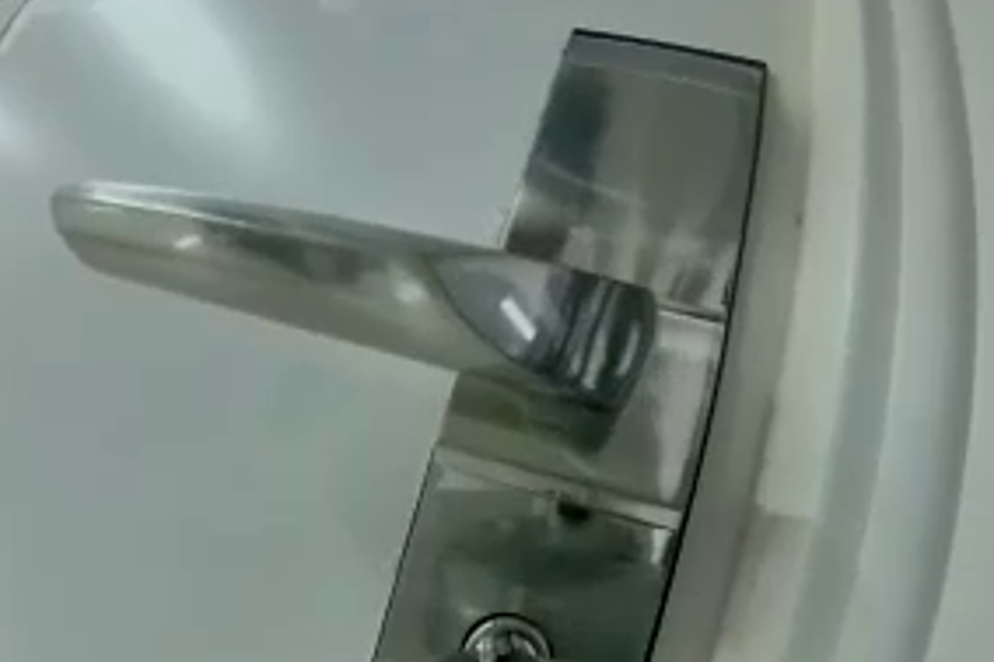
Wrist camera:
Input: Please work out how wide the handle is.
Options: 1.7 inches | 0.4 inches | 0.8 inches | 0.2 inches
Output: 0.8 inches
